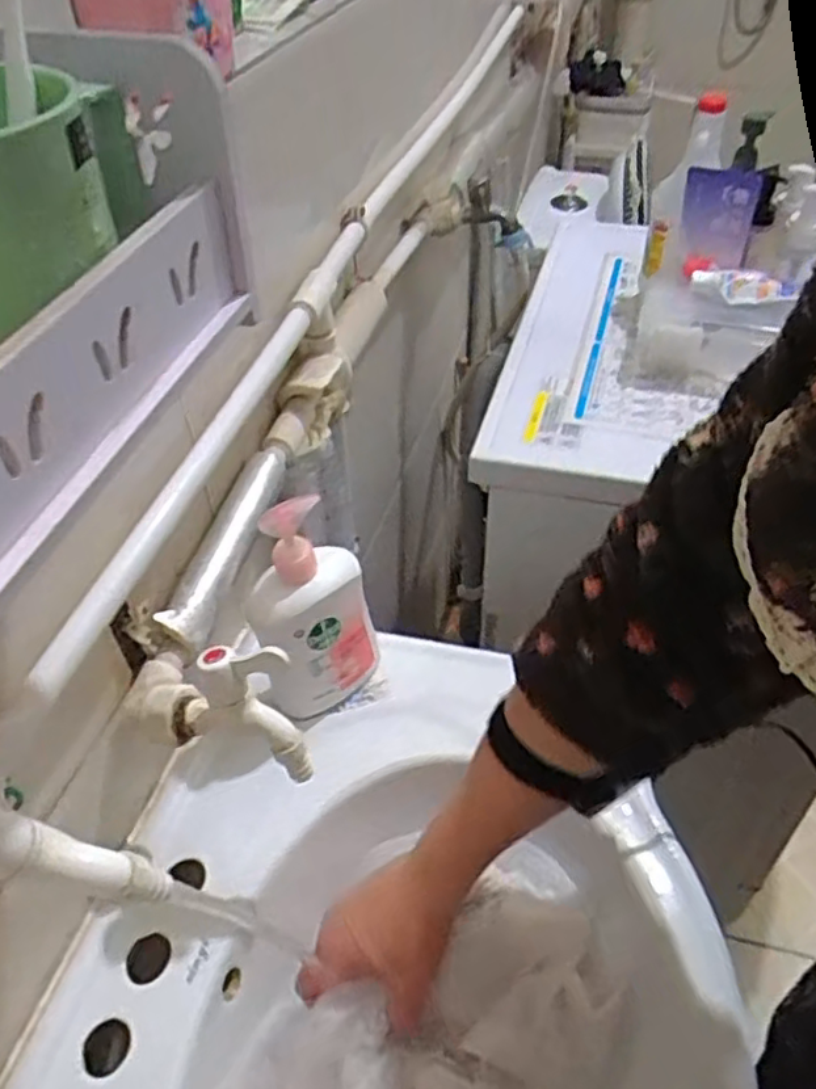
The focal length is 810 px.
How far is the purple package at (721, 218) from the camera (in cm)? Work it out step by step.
Endpoints: (720, 169), (720, 269)
True size ~ 10.5 cm
Size in pixels = 269 - 169 = 100 px
Depth = focal length * true size / size in pixels = 810 * 10.5 / 100 = 85.0 cm
